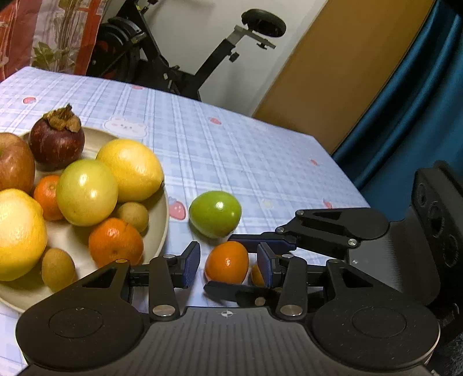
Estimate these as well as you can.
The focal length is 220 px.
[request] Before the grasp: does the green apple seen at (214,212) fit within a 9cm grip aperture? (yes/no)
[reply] yes
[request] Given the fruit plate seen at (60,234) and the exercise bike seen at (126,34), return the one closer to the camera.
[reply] The fruit plate is nearer.
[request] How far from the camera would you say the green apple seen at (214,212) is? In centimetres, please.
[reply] The green apple seen at (214,212) sits about 18.1cm away.
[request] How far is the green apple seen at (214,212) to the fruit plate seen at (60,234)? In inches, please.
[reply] ~5.2in
